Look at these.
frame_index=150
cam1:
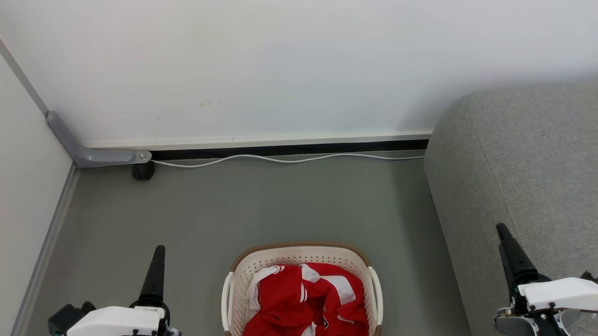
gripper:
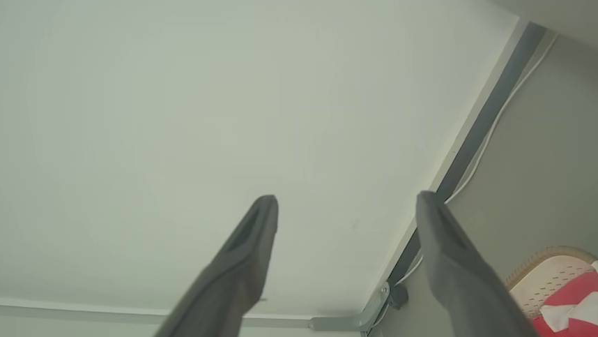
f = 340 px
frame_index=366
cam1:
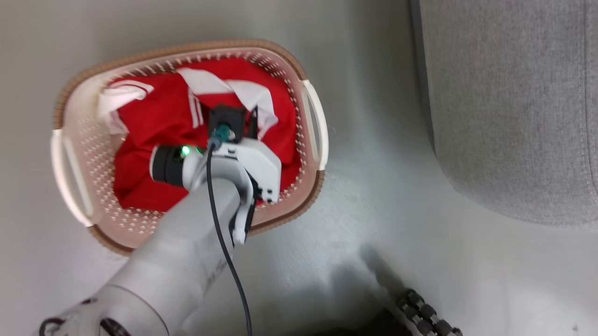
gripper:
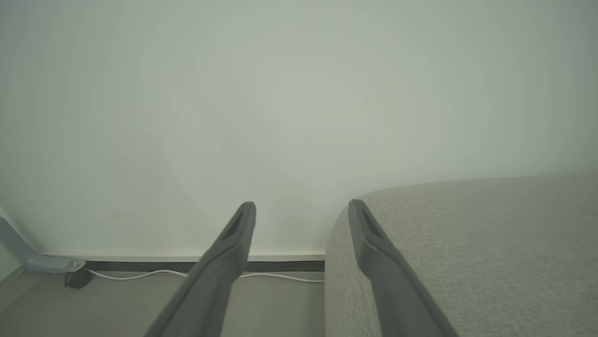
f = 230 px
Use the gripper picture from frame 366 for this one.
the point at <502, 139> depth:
44.2 centimetres.
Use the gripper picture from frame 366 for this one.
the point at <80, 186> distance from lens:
58.6 centimetres.
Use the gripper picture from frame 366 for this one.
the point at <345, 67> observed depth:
40.2 centimetres.
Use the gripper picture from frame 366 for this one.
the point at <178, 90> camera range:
44.4 centimetres.
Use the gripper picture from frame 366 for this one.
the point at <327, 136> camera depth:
47.0 centimetres.
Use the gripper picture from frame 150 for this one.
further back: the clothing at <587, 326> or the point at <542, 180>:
The point at <542, 180>.
